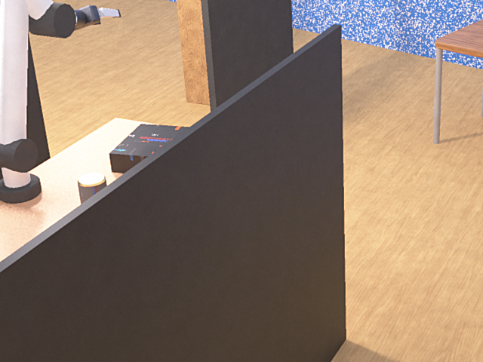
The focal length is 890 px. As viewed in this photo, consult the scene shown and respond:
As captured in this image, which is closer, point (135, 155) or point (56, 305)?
point (56, 305)

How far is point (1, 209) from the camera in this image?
219.1 centimetres

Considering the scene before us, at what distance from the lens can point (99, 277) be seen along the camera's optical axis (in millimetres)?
1463

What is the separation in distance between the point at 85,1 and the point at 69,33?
4.433 meters

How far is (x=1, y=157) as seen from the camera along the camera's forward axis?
2172 mm

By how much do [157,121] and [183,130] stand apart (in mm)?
1887

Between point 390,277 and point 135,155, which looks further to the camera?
point 390,277

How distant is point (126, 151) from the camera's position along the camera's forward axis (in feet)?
7.616

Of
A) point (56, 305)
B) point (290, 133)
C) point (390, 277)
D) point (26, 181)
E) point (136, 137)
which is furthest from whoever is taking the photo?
point (390, 277)

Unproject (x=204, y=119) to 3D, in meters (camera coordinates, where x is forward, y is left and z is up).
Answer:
(1.709, 0.072, 0.119)

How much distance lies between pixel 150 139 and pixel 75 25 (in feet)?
1.216

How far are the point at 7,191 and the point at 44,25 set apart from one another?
420 millimetres

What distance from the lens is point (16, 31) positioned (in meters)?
2.116

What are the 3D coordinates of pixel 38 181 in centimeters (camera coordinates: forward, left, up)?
(224.4, 51.3, -0.1)

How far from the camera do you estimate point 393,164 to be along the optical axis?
3.690 meters

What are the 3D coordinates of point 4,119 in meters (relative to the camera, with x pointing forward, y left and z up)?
(2.162, 0.579, 0.150)

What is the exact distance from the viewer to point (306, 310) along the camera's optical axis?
7.579 feet

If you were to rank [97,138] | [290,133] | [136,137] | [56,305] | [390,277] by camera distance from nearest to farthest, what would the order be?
1. [56,305]
2. [290,133]
3. [136,137]
4. [97,138]
5. [390,277]

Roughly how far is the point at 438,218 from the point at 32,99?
1.510 meters

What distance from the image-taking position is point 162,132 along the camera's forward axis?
95.27 inches

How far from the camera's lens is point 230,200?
1.834 m

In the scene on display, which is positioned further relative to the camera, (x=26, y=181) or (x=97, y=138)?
(x=97, y=138)

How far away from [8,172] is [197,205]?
0.694m
